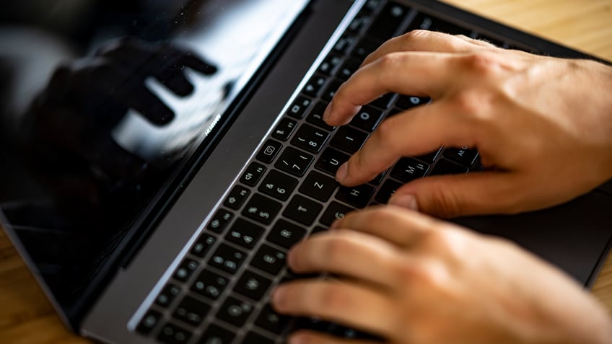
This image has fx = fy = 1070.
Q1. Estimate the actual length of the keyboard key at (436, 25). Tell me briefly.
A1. Tip to tip, the keyboard key at (436, 25) measures about 3.4 centimeters.

